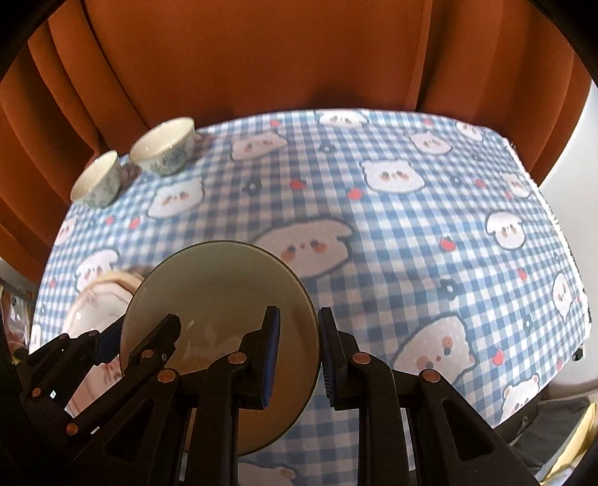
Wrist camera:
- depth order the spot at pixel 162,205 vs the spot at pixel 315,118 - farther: The spot at pixel 315,118
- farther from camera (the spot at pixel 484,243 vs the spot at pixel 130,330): The spot at pixel 484,243
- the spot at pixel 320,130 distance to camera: 14.9 inches
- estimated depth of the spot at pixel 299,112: 15.7 inches
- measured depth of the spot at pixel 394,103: 15.2 inches
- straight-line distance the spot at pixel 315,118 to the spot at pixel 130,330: 17.7 inches
